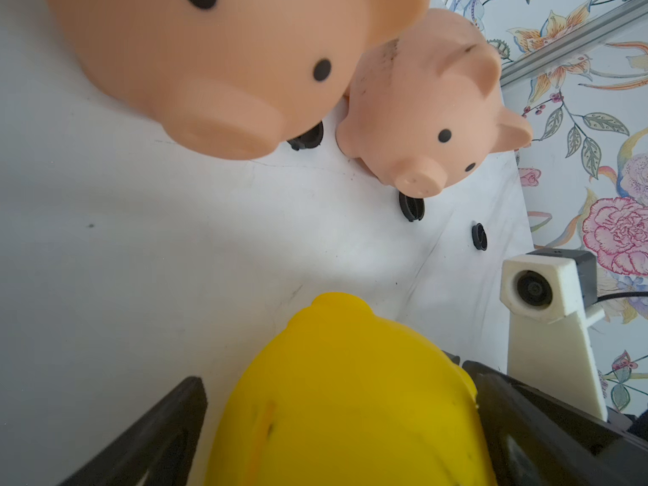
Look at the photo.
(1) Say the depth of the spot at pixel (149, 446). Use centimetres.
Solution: 7.3
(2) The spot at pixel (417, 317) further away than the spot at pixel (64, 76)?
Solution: Yes.
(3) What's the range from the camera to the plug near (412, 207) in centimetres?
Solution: 26.0
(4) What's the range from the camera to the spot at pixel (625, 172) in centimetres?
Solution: 54.5
